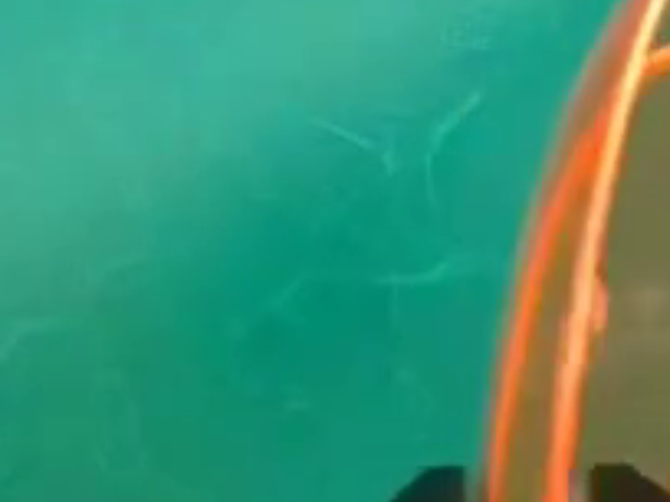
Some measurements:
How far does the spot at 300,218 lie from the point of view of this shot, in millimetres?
About 349 millimetres.
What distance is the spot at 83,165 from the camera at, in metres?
Roughly 0.319 metres.
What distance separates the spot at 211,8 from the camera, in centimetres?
Estimated at 34.2 centimetres.
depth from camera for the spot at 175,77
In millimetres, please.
335 millimetres or so.
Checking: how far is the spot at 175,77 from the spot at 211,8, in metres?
I get 0.026 metres.
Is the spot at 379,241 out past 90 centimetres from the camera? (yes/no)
no
